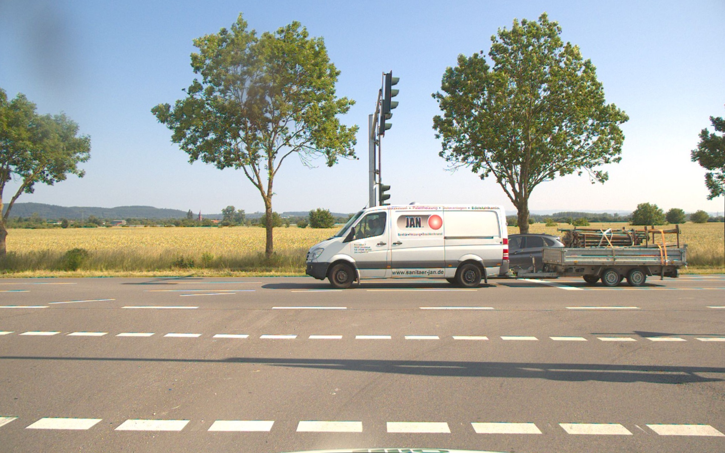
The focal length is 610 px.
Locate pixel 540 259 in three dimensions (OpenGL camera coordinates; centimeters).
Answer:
(516, -105, -1832)

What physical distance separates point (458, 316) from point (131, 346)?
5610mm

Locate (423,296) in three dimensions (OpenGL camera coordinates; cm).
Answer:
(134, -169, -1473)

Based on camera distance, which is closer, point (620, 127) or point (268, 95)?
point (620, 127)

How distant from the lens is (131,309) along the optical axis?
12.0 meters

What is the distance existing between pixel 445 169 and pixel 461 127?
16.3 ft

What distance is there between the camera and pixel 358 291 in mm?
15701

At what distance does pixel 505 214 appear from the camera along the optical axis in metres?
17.5

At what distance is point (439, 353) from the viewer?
7553 mm

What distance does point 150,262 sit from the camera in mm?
32782

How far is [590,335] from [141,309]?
8.37 metres

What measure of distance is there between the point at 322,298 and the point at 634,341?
24.1ft

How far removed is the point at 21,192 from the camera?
34.0 meters

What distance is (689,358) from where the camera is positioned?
735cm

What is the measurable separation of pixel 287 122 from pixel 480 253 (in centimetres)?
1826

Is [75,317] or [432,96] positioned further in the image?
[432,96]

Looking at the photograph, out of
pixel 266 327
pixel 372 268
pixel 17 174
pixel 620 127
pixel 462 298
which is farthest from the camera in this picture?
pixel 17 174

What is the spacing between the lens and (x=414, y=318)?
10717 millimetres

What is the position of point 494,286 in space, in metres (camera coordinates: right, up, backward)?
(3.65, -1.75, -17.70)

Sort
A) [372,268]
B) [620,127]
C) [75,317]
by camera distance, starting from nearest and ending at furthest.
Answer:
1. [75,317]
2. [372,268]
3. [620,127]

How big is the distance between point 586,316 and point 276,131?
24194 millimetres

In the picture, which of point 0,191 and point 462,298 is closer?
point 462,298

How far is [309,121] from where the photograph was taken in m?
29.7
